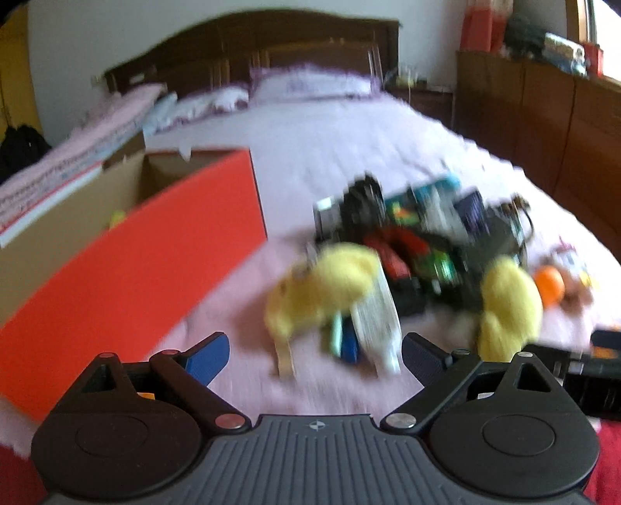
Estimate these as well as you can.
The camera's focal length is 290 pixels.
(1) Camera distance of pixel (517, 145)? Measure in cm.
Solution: ~122.9 centimetres
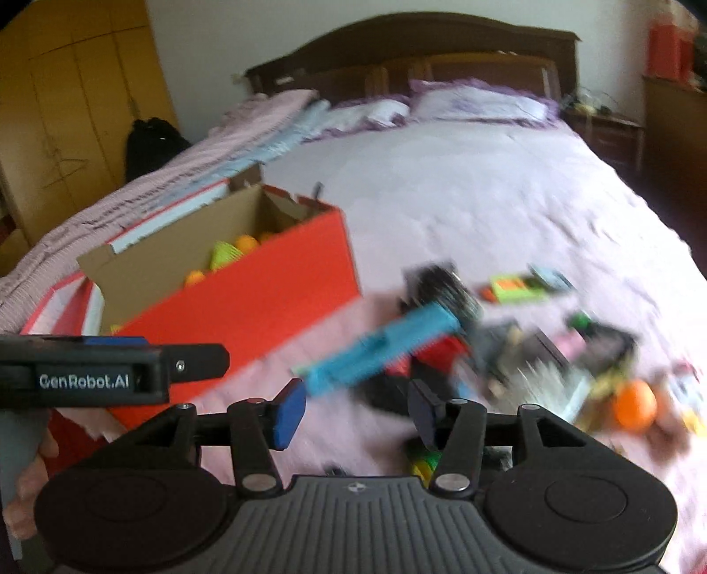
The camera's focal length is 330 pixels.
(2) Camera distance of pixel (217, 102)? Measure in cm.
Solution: ~202.5 centimetres
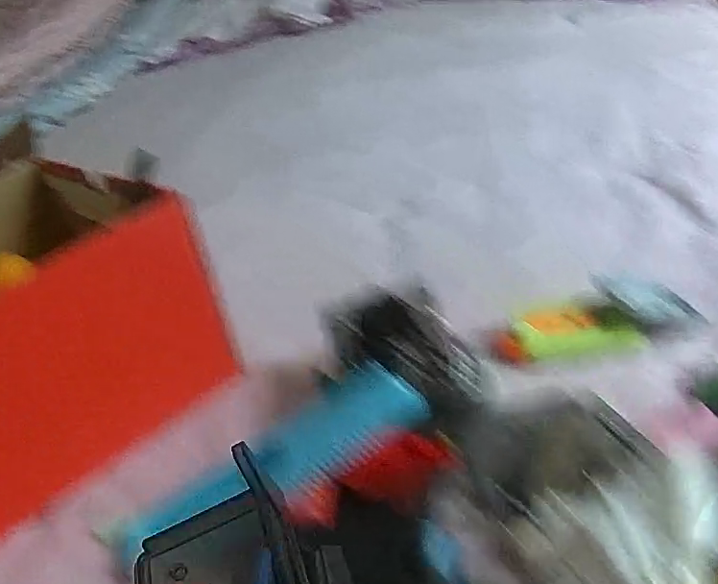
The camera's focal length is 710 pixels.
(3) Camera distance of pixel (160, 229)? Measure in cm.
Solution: ~36.1 centimetres
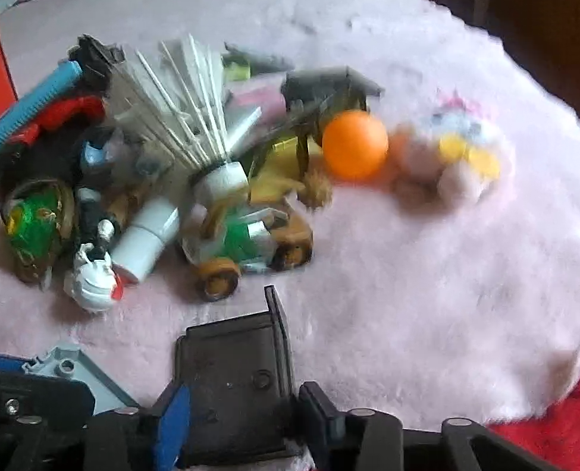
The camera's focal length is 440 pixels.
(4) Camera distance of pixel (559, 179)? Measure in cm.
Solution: ~28.0 centimetres
